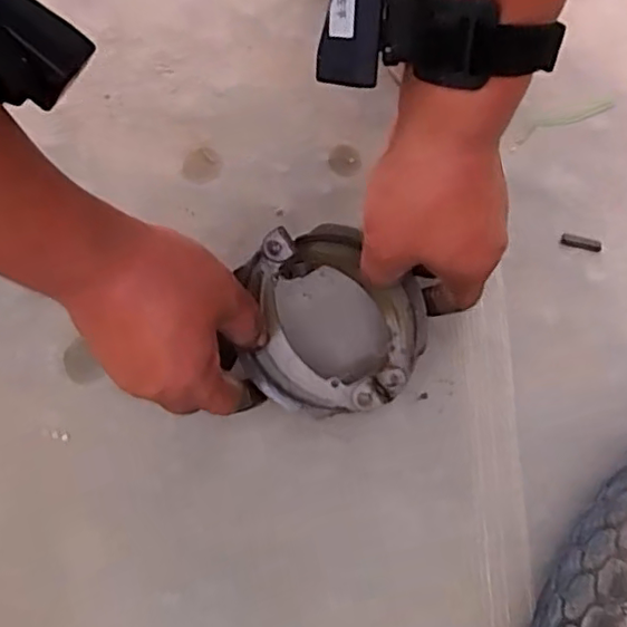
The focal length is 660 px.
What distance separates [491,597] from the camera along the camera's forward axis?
0.378m

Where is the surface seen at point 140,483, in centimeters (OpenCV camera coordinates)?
(-10.6, 10.4, 40.9)

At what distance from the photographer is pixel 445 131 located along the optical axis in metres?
0.306

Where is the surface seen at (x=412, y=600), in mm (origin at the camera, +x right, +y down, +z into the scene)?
(57, 166, 382)

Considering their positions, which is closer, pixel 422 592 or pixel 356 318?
pixel 422 592

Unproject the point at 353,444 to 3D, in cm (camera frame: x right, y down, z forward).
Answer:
(2.5, 8.3, 41.8)

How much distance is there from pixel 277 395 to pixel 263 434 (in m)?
0.040

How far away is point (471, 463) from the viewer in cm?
41.1

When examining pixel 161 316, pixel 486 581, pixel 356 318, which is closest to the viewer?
pixel 161 316

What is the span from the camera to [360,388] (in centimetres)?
38.7

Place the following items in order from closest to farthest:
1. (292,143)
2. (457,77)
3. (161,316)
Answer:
1. (457,77)
2. (161,316)
3. (292,143)

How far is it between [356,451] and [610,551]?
0.508 feet

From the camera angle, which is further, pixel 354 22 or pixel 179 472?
pixel 179 472

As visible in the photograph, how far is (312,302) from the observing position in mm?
455

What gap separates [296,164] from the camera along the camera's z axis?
0.504 m

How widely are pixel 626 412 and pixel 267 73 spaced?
1.226ft

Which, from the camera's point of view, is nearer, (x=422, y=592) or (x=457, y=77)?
(x=457, y=77)

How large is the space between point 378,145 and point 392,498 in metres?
0.267

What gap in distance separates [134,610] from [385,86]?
1.344 ft

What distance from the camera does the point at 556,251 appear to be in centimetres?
46.4

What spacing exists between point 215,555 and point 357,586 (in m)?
0.085

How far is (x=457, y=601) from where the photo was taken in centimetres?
38.0

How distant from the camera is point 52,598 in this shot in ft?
1.260
